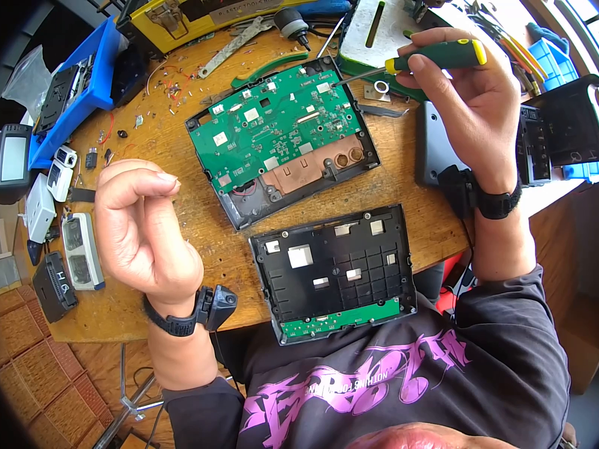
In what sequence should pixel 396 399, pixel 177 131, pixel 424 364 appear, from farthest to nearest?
pixel 177 131
pixel 424 364
pixel 396 399

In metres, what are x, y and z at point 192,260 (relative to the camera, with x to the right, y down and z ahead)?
(-0.078, 0.026, 0.153)

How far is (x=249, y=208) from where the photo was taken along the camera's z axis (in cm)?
27.5

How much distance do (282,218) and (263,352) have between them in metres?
0.261

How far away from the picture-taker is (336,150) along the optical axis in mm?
261

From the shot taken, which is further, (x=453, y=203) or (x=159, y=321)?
(x=453, y=203)

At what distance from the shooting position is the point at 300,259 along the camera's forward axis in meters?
0.276

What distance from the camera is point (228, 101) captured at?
22.4 centimetres

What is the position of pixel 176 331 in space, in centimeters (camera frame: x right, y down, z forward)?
(-13.3, 11.2, 19.9)

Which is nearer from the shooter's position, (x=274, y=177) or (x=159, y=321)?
(x=159, y=321)

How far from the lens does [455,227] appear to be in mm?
273

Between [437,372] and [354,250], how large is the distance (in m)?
0.189

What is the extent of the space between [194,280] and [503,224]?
0.315 metres

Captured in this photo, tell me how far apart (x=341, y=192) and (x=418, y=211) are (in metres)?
0.107

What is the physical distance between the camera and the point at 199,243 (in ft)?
0.945

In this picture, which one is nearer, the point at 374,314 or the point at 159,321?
the point at 159,321

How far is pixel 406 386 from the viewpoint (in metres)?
0.198

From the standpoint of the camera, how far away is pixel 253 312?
295 millimetres

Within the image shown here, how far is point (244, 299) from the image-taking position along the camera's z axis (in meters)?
0.294

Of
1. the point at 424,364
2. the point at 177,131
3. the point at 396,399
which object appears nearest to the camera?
the point at 396,399

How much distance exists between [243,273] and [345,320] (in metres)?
0.148

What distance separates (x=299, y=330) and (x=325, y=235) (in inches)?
5.28

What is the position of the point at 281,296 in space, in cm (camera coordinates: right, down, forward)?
(-2.3, 9.2, 28.2)
